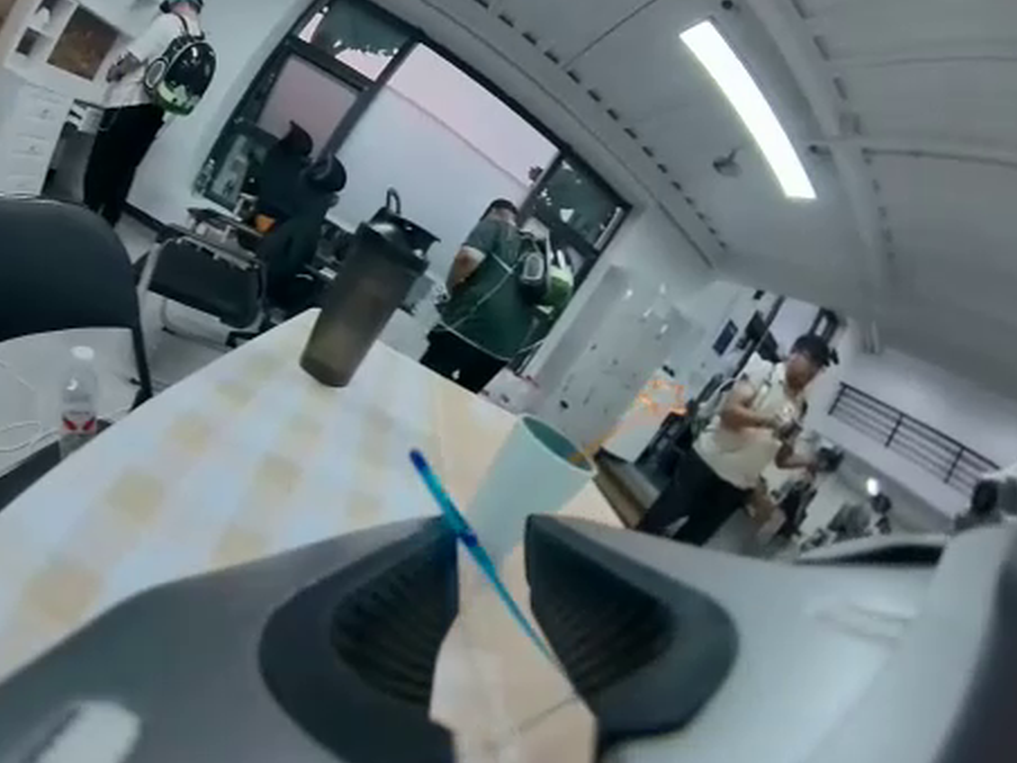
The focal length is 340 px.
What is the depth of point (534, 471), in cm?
24.6
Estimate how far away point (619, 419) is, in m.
3.23
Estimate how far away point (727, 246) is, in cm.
330.4
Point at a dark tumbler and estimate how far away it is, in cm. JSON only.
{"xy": [379, 271], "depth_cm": 35.3}
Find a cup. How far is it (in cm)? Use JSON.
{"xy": [538, 471], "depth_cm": 24.5}
